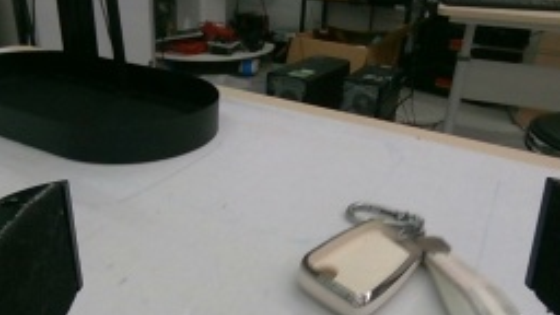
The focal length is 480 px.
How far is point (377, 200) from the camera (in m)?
0.31
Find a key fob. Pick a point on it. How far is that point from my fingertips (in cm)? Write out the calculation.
Where the fingertips would meet: pixel (288, 206), depth ≈ 11.2 cm
Key fob: pixel (355, 270), depth ≈ 22.7 cm
Ahead = object depth − fingertip depth = 22.7 − 11.2 = 11.5 cm
Right of the fingertips ≈ 4.1 cm
Down from the fingertips ≈ 3.7 cm
Distance = √(ahead² + right² + down²) = √(11.5² + 4.1² + 3.7²) = 12.8 cm
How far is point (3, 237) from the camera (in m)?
0.07
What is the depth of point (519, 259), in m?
0.26
